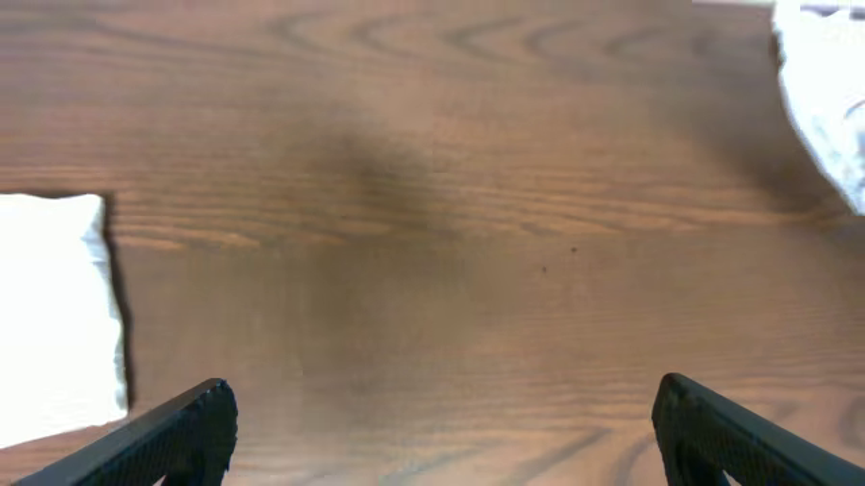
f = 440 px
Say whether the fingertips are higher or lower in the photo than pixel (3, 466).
higher

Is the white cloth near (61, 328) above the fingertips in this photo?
yes

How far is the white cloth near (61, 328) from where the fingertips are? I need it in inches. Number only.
13.3

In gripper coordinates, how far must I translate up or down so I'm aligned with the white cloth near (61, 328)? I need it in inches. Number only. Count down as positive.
4.6

